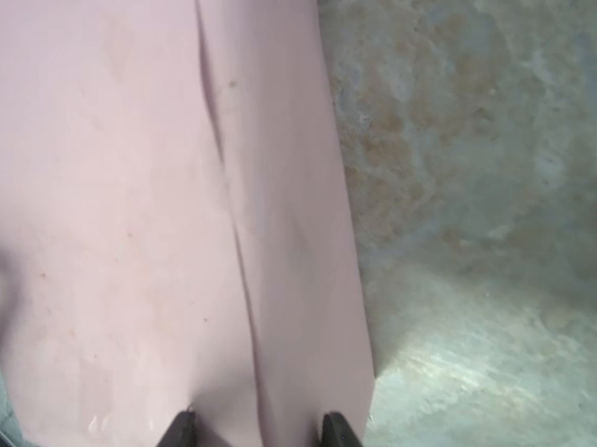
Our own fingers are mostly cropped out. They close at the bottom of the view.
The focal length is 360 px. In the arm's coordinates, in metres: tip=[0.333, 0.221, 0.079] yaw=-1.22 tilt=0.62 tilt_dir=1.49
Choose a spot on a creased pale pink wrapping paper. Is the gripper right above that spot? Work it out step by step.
Creased pale pink wrapping paper: at (132, 100)
Going straight down, the gripper lands at: (265, 432)
Gap right in the image ≈ -0.026 m
Gap up in the image ≈ 0.079 m
Image right, in the arm's axes = (cos(yaw), sin(yaw)) = (cos(-1.22), sin(-1.22)) = (0.344, -0.939)
Image up, in the arm's axes = (-sin(yaw), cos(yaw)) = (0.939, 0.344)
Move = gap right * image right + gap up * image up = -0.026 * (0.344, -0.939) + 0.079 * (0.939, 0.344) = (0.065, 0.052) m
New position = tip + move = (0.333, 0.221) + (0.065, 0.052) = (0.398, 0.273) m
Length of the move = sqrt(0.065^2 + 0.052^2) = 0.083 m
Lined up (within 0.02 m)? 0.083 >= 0.02, so no
